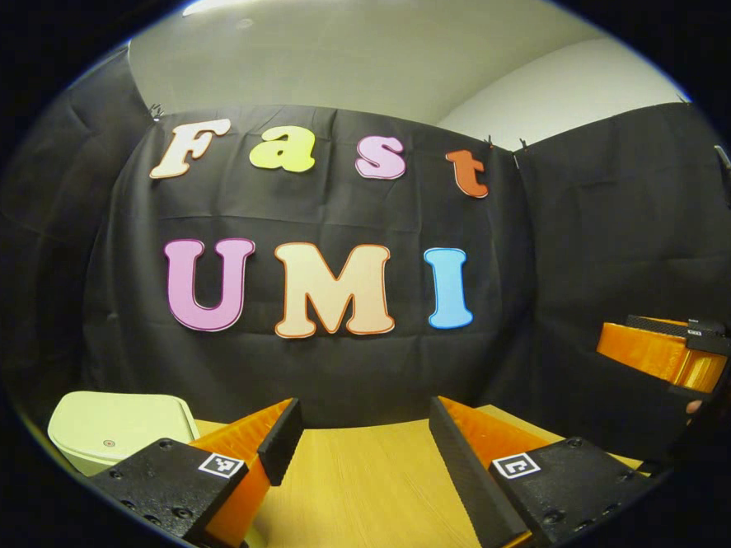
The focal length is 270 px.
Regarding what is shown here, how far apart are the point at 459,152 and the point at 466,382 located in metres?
0.98

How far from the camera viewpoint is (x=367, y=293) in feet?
2.39

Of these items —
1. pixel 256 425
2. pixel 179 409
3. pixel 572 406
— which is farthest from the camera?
pixel 572 406

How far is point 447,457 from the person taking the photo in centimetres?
8.9

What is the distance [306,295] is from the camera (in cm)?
69.5

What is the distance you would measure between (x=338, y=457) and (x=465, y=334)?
1.773ft

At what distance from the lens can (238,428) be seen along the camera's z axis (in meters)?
0.09

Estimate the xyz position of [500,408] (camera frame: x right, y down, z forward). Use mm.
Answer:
(435, 488, 653)

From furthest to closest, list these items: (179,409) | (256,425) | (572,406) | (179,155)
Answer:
(179,155), (572,406), (179,409), (256,425)

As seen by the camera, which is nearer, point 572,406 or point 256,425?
point 256,425

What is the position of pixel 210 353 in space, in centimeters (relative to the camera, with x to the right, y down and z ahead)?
(-44.5, 25.4, 61.9)

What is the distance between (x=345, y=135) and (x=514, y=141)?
927mm

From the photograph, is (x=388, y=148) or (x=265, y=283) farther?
(x=388, y=148)

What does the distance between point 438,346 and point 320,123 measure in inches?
38.83

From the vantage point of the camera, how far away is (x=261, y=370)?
648 millimetres

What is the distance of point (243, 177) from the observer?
72.2 cm

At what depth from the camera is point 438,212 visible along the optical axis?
839mm

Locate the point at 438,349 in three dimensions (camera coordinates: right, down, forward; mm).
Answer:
(218, 258, 733)

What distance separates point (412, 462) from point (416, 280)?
0.58 m

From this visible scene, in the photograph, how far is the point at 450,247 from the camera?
80.7cm

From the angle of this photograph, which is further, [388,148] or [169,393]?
[388,148]

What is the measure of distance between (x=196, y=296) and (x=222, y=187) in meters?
0.39

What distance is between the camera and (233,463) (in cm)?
5.8
